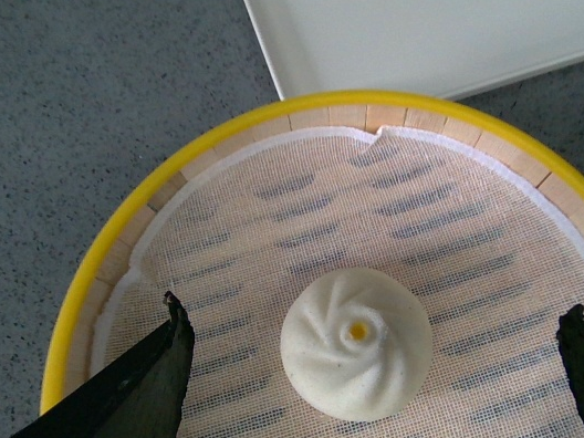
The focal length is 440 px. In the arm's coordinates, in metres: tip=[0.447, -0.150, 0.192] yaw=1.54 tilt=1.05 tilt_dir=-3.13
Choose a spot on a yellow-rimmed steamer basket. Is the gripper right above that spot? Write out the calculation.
Yellow-rimmed steamer basket: pixel (404, 196)
Where the gripper would land: (364, 377)
Error right in the image ~ 0.020 m
Error up in the image ~ 0.087 m
Image right, in the arm's axes = (cos(yaw), sin(yaw)) = (cos(1.54), sin(1.54)) = (0.031, 1.000)
Image up, in the arm's axes = (-sin(yaw), cos(yaw)) = (-1.000, 0.031)
Move = error right * image right + error up * image up = 0.020 * (0.031, 1.000) + 0.087 * (-1.000, 0.031) = (-0.086, 0.023) m
Target = tip + move = (0.447, -0.150) + (-0.086, 0.023) = (0.361, -0.127) m
Distance to move = sqrt((-0.086)**2 + 0.023**2) = 0.089 m
Lined up (within 0.02 m)? 0.089 >= 0.02, so no
